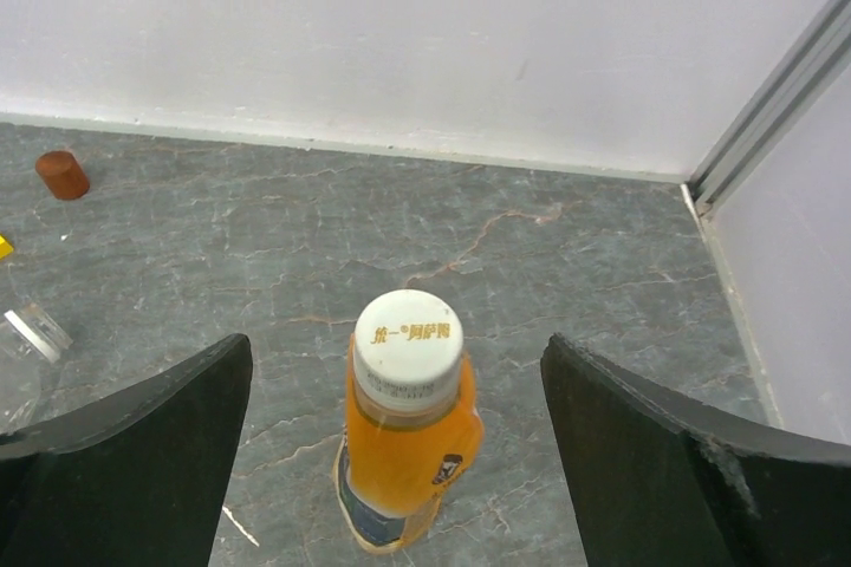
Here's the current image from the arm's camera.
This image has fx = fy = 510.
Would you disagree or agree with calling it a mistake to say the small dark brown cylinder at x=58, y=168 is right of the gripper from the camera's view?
Agree.
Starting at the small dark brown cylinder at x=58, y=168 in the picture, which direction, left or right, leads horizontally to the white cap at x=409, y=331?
Right.
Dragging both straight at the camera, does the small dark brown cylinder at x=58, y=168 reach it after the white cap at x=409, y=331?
Yes.
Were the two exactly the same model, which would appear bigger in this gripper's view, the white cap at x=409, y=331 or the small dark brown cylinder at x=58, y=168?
The white cap.
